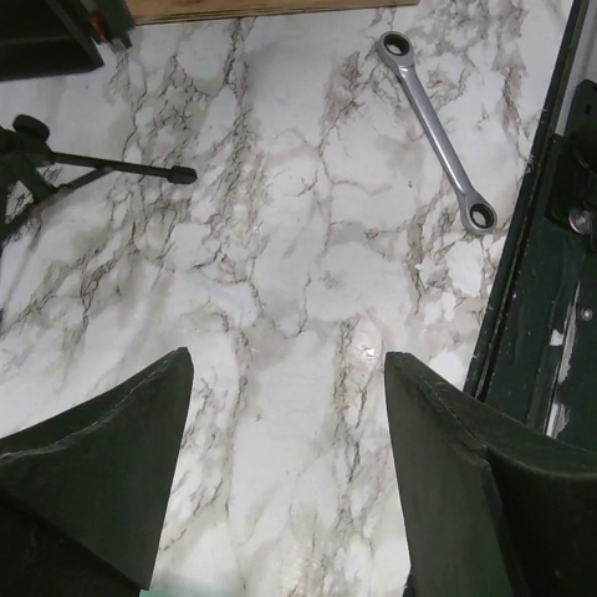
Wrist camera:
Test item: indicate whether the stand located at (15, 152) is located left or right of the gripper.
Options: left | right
left
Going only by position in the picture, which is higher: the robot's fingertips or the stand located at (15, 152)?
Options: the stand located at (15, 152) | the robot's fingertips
the stand located at (15, 152)
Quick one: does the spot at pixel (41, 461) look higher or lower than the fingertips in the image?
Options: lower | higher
lower
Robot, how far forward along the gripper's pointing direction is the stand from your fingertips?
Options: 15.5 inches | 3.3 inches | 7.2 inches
7.2 inches
